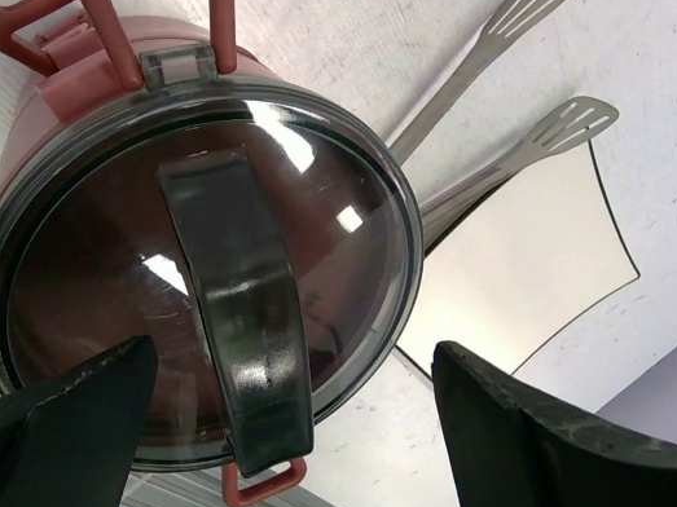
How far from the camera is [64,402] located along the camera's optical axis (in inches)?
3.77

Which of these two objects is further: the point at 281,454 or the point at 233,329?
the point at 281,454

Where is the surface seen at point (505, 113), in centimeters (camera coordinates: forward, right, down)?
(38.3, 12.2, -10.3)

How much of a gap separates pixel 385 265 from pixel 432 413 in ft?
1.462

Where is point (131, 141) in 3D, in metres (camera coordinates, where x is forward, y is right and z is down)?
(0.125, -0.052, -0.028)

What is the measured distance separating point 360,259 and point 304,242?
0.026 metres

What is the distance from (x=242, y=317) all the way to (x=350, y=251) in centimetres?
7.0

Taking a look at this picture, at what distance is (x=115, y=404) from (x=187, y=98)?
0.257ft

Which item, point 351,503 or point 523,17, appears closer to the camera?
point 523,17

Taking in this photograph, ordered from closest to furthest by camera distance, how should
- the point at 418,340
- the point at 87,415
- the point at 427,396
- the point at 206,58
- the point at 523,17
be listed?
the point at 87,415
the point at 206,58
the point at 523,17
the point at 418,340
the point at 427,396

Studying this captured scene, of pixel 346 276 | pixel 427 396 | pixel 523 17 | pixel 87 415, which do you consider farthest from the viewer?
pixel 427 396

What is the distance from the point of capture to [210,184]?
0.410 feet

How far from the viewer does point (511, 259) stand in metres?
0.473

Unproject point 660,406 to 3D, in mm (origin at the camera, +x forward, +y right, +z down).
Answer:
(684, 417, 199)

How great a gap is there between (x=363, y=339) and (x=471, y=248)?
25.7 centimetres

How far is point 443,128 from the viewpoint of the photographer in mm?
367

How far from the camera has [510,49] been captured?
1.160 ft

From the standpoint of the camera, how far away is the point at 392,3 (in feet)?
0.976

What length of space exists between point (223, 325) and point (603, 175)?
1.485 ft

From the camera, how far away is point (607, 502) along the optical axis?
63 millimetres

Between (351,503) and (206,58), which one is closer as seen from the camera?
(206,58)

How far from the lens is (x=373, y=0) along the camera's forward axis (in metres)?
0.292

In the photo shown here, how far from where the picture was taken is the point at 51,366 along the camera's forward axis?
0.300ft
